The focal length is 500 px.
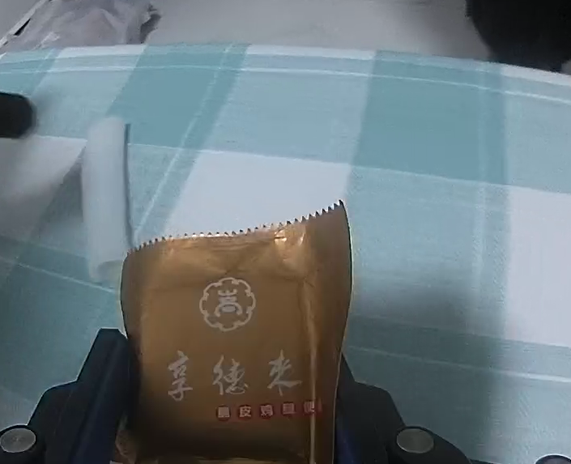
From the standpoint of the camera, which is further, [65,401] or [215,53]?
[215,53]

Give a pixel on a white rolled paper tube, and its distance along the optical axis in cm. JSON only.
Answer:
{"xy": [107, 195], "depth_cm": 22.8}

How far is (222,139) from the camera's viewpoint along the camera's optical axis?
0.24 m

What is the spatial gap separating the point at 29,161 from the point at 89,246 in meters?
0.09

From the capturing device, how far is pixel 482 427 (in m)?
0.15

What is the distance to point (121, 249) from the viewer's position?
0.669 ft

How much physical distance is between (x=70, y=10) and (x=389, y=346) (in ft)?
3.66

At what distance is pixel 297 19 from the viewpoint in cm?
104.8

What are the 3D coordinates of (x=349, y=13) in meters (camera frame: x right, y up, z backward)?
(0.154, 0.484, -1.037)

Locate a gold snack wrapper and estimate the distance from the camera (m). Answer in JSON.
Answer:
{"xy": [234, 357], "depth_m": 0.103}

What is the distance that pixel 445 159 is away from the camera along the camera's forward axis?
0.21m

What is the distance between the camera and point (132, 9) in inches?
40.52

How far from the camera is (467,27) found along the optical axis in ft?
3.16

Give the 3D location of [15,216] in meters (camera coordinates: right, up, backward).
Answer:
(-0.141, 0.007, -0.236)

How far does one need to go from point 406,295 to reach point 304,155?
0.275 feet

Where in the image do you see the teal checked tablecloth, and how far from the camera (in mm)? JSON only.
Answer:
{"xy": [449, 155], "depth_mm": 216}

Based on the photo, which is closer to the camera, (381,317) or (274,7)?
(381,317)

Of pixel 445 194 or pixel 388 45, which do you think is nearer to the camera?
pixel 445 194

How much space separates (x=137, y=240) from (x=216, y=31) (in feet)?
3.16

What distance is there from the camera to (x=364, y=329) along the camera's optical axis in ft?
0.58
